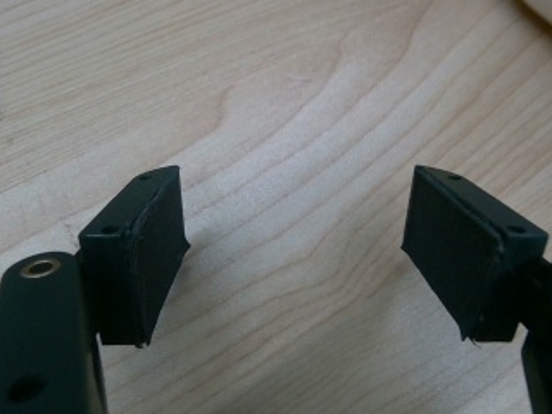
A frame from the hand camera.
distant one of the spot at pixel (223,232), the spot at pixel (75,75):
The spot at pixel (75,75)
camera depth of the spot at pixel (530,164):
13 cm
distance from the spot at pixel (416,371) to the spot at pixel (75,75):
15 cm
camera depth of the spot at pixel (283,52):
14 cm
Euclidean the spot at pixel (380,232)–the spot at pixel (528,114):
8 cm
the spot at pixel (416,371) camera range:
10 cm
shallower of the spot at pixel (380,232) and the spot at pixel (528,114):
The spot at pixel (380,232)
